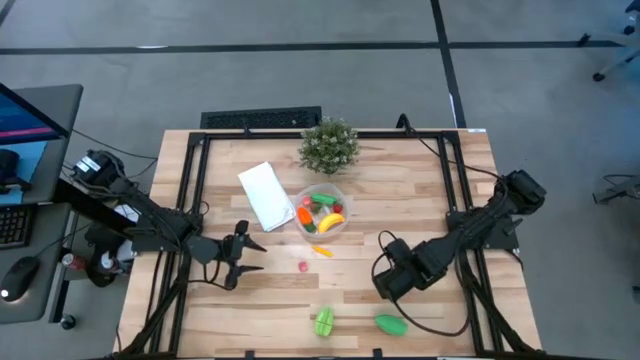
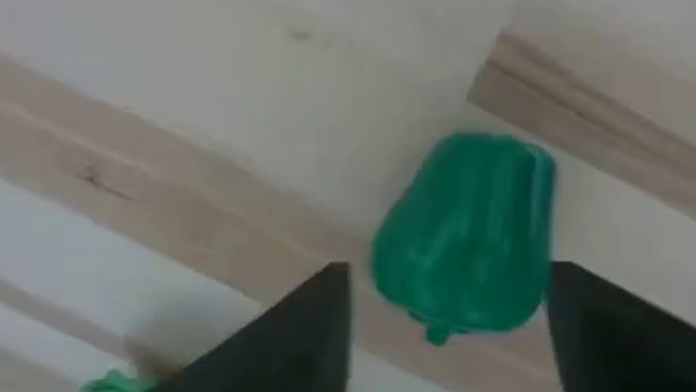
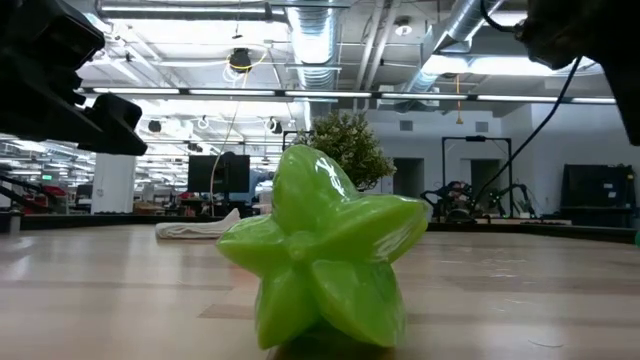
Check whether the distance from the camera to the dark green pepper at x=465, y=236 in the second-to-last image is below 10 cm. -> No
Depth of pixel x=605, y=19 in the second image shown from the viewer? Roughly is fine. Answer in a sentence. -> The camera is separated from pixel x=605, y=19 in the second image shown by 16 cm.
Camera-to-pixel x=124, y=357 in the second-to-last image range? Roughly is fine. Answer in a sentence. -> From where the picture was taken, pixel x=124, y=357 in the second-to-last image is about 22 cm away.
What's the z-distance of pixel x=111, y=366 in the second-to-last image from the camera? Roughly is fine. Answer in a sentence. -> Pixel x=111, y=366 in the second-to-last image appears at a camera distance of 22 cm.
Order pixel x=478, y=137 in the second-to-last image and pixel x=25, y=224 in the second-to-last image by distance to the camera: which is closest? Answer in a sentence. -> Of pixel x=478, y=137 in the second-to-last image and pixel x=25, y=224 in the second-to-last image, nearest the camera position is pixel x=478, y=137 in the second-to-last image.
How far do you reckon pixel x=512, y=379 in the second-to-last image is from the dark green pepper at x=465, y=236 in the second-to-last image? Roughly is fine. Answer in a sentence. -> The distance separating pixel x=512, y=379 in the second-to-last image and the dark green pepper at x=465, y=236 in the second-to-last image is roughly 8 cm.
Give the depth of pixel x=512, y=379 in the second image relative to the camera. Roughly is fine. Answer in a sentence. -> From the lens, pixel x=512, y=379 in the second image is about 20 cm away.
